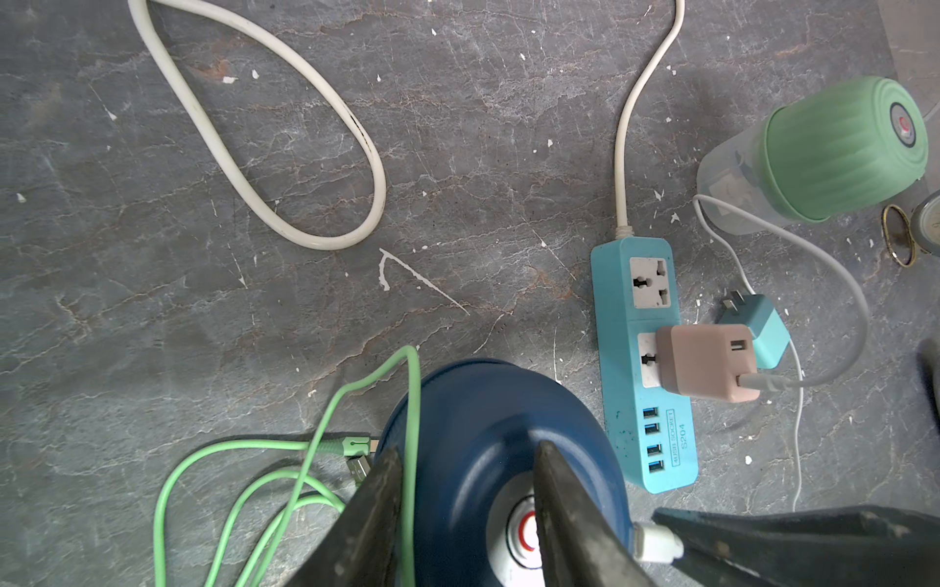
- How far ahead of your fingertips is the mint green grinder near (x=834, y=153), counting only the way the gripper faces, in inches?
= 6.6
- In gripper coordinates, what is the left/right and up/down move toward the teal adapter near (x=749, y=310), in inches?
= right by 9.2, down by 2.3
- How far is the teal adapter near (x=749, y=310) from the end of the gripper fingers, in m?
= 0.296
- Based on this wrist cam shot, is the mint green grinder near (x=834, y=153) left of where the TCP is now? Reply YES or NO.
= NO
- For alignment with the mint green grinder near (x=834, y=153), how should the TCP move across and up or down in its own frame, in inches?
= right by 9.5, up by 2.4
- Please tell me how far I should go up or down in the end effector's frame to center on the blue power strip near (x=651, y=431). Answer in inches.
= down by 3.6
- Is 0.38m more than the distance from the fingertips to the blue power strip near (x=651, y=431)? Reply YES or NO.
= YES
